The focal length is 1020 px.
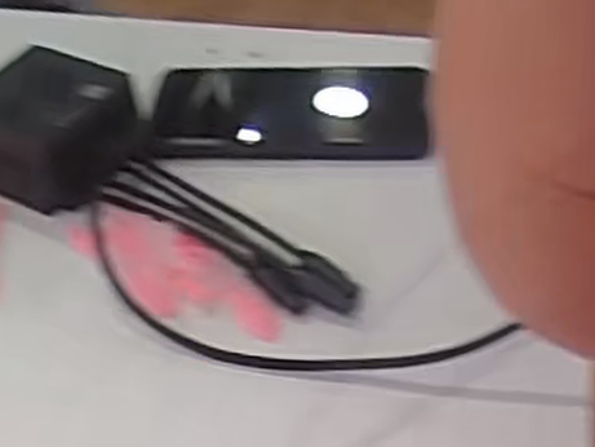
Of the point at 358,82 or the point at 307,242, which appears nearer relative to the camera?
the point at 307,242

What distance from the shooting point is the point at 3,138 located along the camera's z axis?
0.514 m

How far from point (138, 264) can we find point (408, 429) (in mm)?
149

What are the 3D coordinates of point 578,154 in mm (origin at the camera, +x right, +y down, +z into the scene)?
(61, -15, 224)

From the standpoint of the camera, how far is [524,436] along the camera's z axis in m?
0.409

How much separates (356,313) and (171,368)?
3.41 inches

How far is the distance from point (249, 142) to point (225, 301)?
140mm

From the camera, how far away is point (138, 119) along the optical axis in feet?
1.780

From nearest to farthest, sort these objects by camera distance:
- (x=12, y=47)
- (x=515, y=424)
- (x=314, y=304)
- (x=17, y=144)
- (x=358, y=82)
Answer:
(x=515, y=424), (x=314, y=304), (x=17, y=144), (x=358, y=82), (x=12, y=47)

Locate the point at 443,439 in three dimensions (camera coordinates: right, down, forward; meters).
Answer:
(0.057, 0.085, 0.415)

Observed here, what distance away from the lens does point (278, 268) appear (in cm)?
47.5

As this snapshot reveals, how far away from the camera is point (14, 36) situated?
0.684 metres

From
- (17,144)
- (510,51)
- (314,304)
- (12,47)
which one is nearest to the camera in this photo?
(510,51)

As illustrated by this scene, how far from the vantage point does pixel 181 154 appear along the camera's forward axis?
1.821ft

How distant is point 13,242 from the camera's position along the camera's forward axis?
509mm

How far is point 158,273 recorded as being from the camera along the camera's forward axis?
1.569ft

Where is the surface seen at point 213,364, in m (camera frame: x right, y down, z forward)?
(-0.037, 0.061, 0.446)

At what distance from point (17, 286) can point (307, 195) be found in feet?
0.505

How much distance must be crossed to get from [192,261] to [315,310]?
6.3 centimetres

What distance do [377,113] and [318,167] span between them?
0.076m

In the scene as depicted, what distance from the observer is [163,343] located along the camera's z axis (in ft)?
1.496

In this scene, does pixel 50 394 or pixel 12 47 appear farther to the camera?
pixel 12 47

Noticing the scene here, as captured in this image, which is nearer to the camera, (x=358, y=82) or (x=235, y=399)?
(x=235, y=399)
